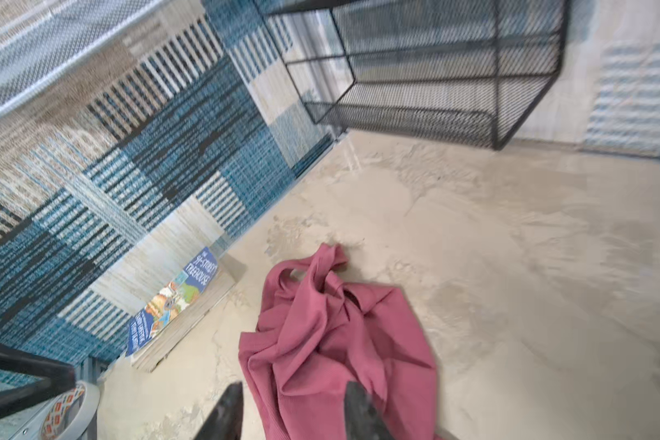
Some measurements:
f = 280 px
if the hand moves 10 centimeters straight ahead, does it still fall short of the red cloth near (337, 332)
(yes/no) yes
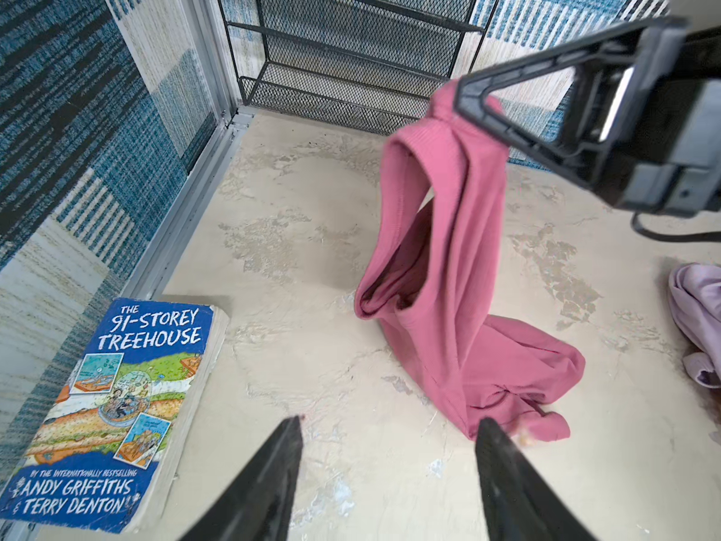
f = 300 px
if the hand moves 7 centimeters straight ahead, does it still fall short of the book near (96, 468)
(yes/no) yes
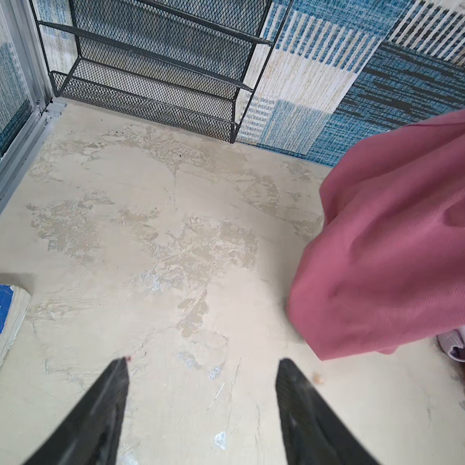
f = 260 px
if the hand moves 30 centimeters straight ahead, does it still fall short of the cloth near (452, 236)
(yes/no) no
